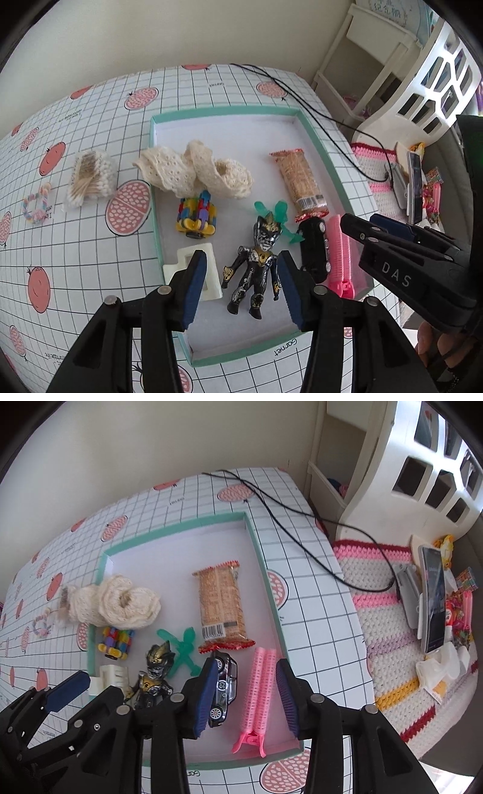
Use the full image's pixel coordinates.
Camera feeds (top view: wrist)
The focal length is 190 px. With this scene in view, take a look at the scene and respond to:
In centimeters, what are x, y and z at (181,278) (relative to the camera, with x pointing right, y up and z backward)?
(-3.0, -3.7, -8.7)

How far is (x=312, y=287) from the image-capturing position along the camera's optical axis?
7.3cm

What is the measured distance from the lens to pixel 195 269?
0.10 meters

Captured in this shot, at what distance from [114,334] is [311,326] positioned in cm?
7.6

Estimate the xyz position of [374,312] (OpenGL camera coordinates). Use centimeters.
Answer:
(5.4, -4.3, -5.1)

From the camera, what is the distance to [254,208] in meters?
0.26

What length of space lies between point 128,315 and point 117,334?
0.043ft

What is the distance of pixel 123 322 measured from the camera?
5.5 cm

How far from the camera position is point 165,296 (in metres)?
0.07

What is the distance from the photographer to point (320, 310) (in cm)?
5.9

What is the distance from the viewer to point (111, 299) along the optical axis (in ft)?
0.20

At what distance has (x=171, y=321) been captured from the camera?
6.0 cm
